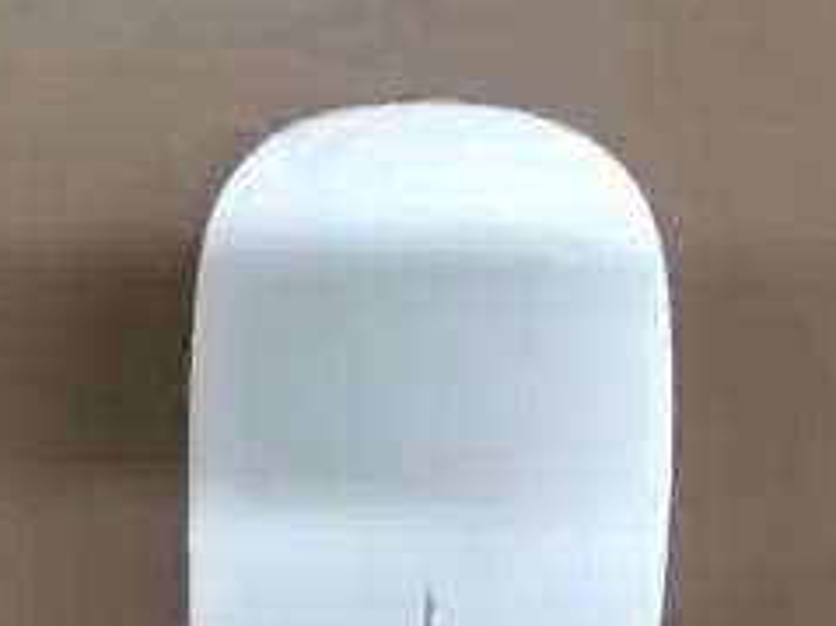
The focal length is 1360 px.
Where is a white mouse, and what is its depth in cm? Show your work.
Position in the image: (435, 299)
Edge pixels: (190, 521), (666, 521)
Span in the image = 666 − 190 = 476 px
Actual span ≈ 6.0 cm
Depth = focal length × actual span ÷ span in the image = 1360 × 6.0 ÷ 476 = 17.1 cm
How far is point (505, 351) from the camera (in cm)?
16.6
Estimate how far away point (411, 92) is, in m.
0.168
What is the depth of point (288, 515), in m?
0.168
